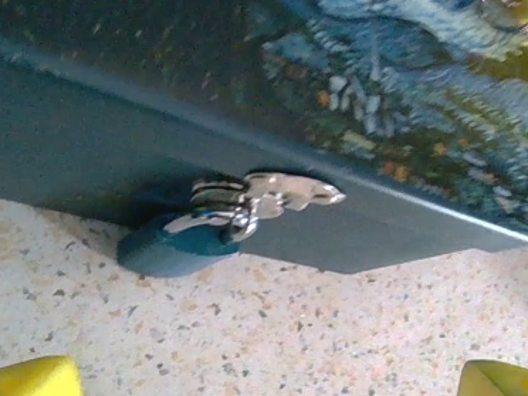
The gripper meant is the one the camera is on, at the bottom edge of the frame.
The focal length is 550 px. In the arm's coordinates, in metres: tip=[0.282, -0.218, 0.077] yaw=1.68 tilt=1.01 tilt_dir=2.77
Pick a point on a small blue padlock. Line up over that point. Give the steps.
Small blue padlock: at (173, 246)
Going straight down, the gripper lands at: (116, 392)
Gap right in the picture ≈ 0.002 m
Gap up in the picture ≈ 0.034 m
Picture right, in the arm's axes = (cos(yaw), sin(yaw)) = (cos(1.68), sin(1.68)) = (-0.109, 0.994)
Picture up, in the arm's axes = (-sin(yaw), cos(yaw)) = (-0.994, -0.109)
Move = gap right × picture right + gap up × picture up = 0.002 × (-0.109, 0.994) + 0.034 × (-0.994, -0.109) = (-0.034, -0.002) m
Goal = tip + move = (0.282, -0.218) + (-0.034, -0.002) = (0.248, -0.220) m
Length of the move = √((-0.034)² + (-0.002)²) = 0.034 m
Lined up to begin with (within 0.02 m)? 0.034 ≥ 0.02, so no
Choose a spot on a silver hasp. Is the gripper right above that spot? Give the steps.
Silver hasp: at (267, 192)
Going straight down, the gripper lands at: (116, 392)
Gap right in the picture ≈ 0.004 m
Gap up in the picture ≈ 0.039 m
Picture right, in the arm's axes = (cos(yaw), sin(yaw)) = (cos(1.68), sin(1.68)) = (-0.109, 0.994)
Picture up, in the arm's axes = (-sin(yaw), cos(yaw)) = (-0.994, -0.109)
Move = gap right × picture right + gap up × picture up = 0.004 × (-0.109, 0.994) + 0.039 × (-0.994, -0.109) = (-0.039, 0.000) m
Goal = tip + move = (0.282, -0.218) + (-0.039, 0.000) = (0.243, -0.218) m
Length of the move = √((-0.039)² + 0.000²) = 0.039 m
Lined up (within 0.02 m)? 0.039 ≥ 0.02, so no
